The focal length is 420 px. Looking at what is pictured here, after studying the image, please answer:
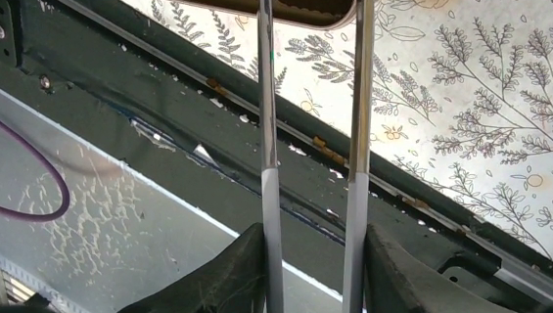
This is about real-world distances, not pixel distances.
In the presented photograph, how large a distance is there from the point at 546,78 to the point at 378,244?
0.180 meters

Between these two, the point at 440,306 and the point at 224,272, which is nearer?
the point at 440,306

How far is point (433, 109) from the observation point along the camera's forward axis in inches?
10.41

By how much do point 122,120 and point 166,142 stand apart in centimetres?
4.7

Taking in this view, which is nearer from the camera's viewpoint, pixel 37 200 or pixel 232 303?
pixel 232 303

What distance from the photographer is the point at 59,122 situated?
17.23 inches

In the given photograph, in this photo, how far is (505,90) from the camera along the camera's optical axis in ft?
0.782

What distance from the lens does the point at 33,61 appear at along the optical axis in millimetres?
409

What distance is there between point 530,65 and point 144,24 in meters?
0.273

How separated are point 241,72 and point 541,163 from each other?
0.215 m

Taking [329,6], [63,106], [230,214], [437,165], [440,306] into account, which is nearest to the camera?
[440,306]

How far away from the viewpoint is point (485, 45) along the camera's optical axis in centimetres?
23.2

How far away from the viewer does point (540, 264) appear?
0.936ft

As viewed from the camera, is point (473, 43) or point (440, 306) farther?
point (473, 43)

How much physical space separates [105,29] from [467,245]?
33.3 centimetres

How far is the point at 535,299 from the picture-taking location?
29.4 centimetres

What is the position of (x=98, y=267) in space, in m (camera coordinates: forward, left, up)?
(0.562, 0.229, -0.144)

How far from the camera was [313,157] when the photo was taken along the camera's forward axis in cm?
32.6

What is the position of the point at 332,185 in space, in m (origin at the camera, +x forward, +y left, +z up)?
(0.330, -0.044, -0.023)

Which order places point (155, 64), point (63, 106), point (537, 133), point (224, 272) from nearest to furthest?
point (224, 272) < point (537, 133) < point (155, 64) < point (63, 106)

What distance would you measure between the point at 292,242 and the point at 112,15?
0.237m

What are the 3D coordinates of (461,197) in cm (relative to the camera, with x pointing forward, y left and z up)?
(28.5, -13.0, -2.8)

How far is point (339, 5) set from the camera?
217 mm
